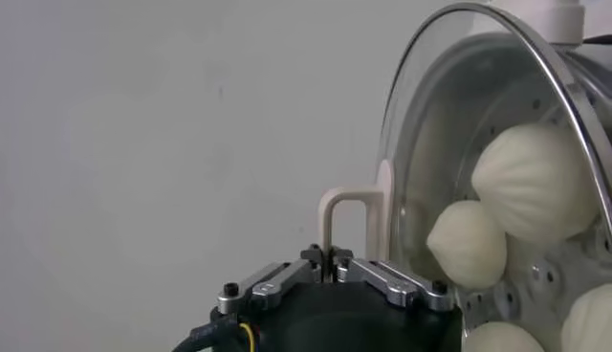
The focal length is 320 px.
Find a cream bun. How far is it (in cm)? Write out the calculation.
Pixel: (535, 181)
Opposite edges: (507, 129), (563, 240)
Size in pixels = √((563 − 507)² + (240 − 129)²) = 124 px
Physical size ≈ 7.6 cm
Distance from the camera = focal length × physical size ÷ size in pixels = 320 × 7.6 ÷ 124 = 19.6 cm
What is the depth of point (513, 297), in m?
0.254
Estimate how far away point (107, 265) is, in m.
0.520
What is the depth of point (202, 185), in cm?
51.9
